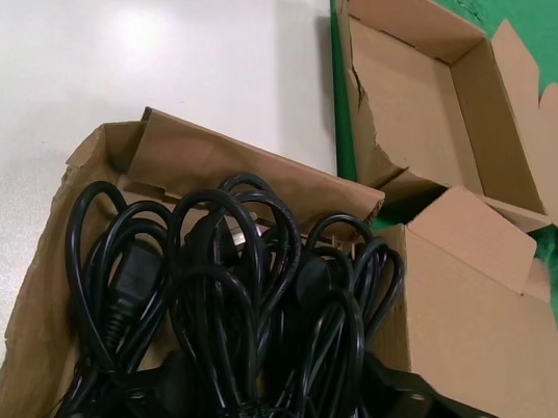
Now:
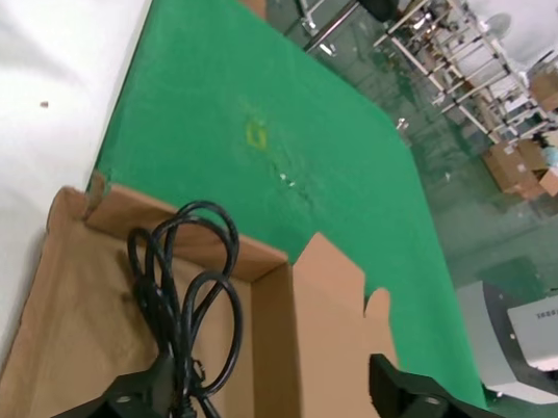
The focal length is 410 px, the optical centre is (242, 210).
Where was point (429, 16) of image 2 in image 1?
out of view
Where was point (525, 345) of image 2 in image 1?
out of view
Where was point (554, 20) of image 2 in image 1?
out of view
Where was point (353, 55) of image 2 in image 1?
out of view
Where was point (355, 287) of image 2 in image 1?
[533, 76]
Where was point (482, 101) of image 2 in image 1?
out of view
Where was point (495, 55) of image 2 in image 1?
out of view
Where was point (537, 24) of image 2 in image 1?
out of view
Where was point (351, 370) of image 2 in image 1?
[539, 130]
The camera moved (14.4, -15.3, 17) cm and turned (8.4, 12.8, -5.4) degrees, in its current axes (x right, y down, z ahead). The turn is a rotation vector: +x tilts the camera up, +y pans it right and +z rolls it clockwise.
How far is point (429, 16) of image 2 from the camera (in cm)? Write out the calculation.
In image 1: out of view, so can't triangulate
Estimated depth ≈ 420.1 cm
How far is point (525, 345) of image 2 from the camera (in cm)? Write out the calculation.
In image 1: out of view, so can't triangulate
Estimated depth ≈ 200.1 cm
